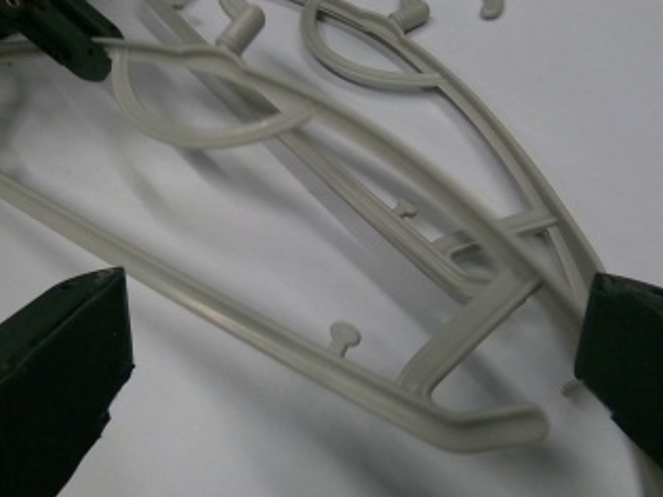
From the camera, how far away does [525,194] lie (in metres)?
0.214

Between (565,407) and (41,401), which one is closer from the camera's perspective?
(41,401)

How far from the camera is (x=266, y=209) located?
220 mm

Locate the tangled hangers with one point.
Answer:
(445, 426)

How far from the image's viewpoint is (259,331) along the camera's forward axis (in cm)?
18.4

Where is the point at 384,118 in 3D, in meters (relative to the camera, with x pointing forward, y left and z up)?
(0.248, -0.028, 0.070)

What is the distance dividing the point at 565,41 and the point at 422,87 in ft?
0.303

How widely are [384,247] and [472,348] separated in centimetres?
5.6

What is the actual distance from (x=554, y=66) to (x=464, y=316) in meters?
0.169

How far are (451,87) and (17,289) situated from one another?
24.4 centimetres

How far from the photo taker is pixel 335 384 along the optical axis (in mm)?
170

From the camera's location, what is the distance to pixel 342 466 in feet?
0.511

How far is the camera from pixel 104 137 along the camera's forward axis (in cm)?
25.6

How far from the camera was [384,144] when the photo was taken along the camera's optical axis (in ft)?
0.763

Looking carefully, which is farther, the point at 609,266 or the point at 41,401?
the point at 609,266

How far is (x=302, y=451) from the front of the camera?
0.521 ft

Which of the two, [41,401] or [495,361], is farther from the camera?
[495,361]

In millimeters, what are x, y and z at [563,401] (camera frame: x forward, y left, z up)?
(164, -81, -53)
